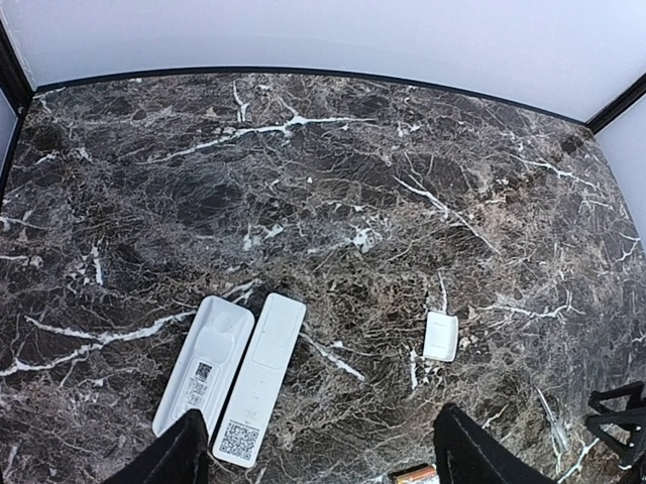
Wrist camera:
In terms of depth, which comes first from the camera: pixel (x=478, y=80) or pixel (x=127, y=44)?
Pixel (x=127, y=44), by the look of it.
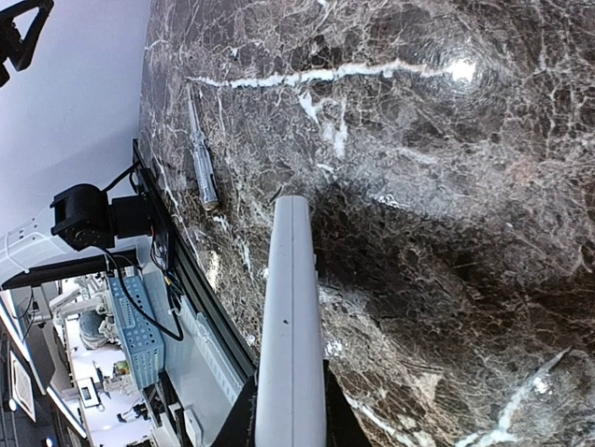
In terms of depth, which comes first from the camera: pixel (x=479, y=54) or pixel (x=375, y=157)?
Pixel (x=479, y=54), by the look of it.
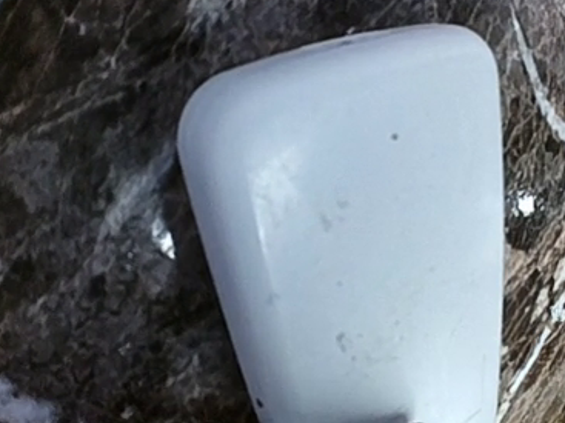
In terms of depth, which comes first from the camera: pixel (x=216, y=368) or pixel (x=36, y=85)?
Pixel (x=36, y=85), by the look of it.
